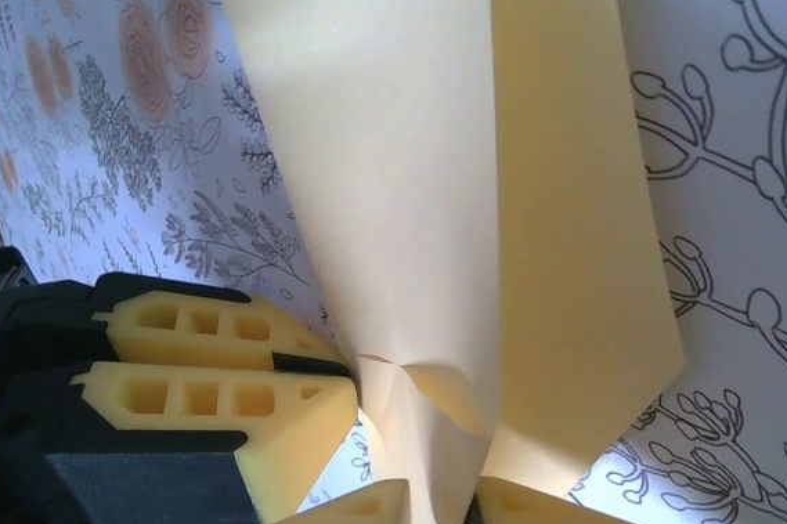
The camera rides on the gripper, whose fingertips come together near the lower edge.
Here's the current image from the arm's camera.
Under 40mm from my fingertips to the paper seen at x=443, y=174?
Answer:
Nope
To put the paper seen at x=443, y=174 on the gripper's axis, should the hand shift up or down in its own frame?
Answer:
Up
